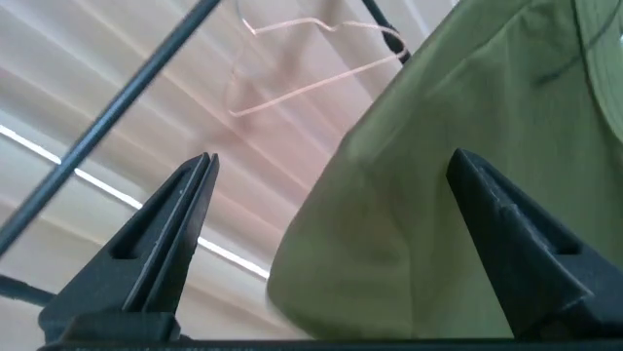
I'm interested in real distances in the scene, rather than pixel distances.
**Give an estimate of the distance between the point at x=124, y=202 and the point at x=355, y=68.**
69.1 cm.

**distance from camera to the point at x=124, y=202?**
65.5 cm.

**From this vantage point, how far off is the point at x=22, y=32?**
53.6 cm.

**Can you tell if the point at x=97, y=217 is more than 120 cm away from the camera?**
No.

